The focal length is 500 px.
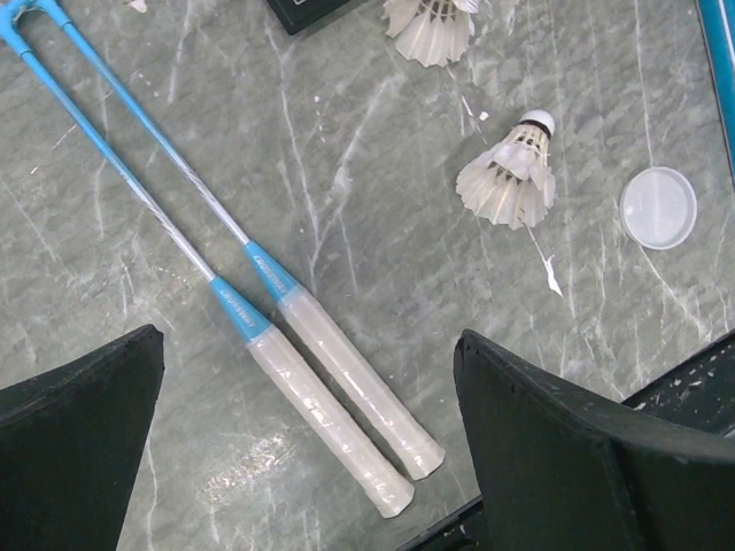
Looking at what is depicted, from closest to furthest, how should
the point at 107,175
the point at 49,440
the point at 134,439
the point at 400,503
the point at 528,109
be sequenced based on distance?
1. the point at 49,440
2. the point at 134,439
3. the point at 107,175
4. the point at 400,503
5. the point at 528,109

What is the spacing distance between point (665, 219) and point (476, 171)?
0.177 meters

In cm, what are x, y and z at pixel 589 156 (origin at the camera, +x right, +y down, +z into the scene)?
(17.5, -9.4, 40.7)

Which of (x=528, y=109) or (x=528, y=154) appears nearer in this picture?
(x=528, y=154)

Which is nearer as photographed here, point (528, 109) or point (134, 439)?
point (134, 439)

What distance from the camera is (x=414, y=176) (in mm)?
374

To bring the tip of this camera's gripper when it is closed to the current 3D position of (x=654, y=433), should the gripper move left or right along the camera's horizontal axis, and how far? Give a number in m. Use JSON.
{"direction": "right", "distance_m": 0.062}

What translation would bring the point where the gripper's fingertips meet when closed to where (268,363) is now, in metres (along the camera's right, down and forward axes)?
(-0.049, 0.040, 0.178)

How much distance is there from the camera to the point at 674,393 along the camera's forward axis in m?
0.426

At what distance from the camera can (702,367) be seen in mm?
431

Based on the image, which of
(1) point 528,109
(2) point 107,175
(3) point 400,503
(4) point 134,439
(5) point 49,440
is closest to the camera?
(5) point 49,440

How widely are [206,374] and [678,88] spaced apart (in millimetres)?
437

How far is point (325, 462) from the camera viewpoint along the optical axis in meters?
0.361

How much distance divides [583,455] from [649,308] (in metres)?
0.397

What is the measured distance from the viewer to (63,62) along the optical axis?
0.316 metres

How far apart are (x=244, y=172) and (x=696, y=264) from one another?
0.375m

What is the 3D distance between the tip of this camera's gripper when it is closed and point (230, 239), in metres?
0.215

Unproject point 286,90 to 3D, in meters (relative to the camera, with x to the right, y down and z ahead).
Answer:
(-0.058, -0.133, 0.351)

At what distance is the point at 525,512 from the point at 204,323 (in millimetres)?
283

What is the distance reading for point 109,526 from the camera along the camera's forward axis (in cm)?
10.8

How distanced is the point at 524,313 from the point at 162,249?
27.4cm

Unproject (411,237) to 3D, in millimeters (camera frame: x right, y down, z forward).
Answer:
(32, -29, 374)

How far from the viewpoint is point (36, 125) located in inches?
12.32

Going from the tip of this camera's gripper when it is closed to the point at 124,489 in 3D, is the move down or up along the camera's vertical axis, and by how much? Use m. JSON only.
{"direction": "down", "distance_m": 0.035}

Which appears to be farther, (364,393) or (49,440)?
(364,393)

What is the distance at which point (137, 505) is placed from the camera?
1.085 ft

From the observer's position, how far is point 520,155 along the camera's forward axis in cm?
33.9
